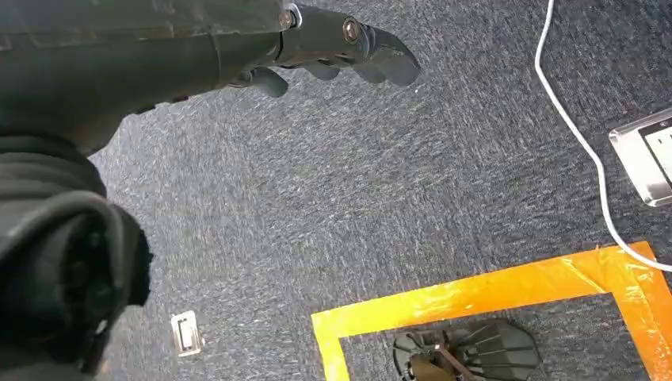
Between pixel (457, 131) and pixel (226, 309), what's closest to the camera? Answer in a sentence. -> Pixel (457, 131) is in front.
What's nearer the camera in this picture, pixel (653, 252) or pixel (382, 332)? Answer in a sentence. -> Pixel (653, 252) is in front.
Quick one: depth of pixel (131, 348)? Tell me briefly. -> Roughly 1169 millimeters from the viewpoint.
